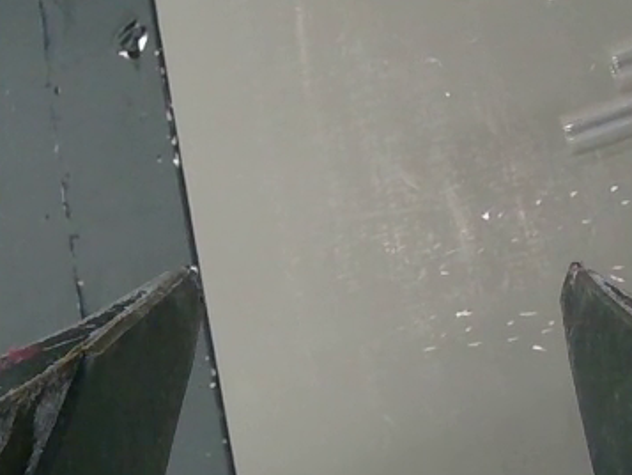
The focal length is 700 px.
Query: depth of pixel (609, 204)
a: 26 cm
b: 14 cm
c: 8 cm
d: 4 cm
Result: a
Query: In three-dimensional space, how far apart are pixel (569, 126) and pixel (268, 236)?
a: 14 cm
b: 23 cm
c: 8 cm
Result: a
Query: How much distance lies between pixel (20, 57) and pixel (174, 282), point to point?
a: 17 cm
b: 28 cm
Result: b
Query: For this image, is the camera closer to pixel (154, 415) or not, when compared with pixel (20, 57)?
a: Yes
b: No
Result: a
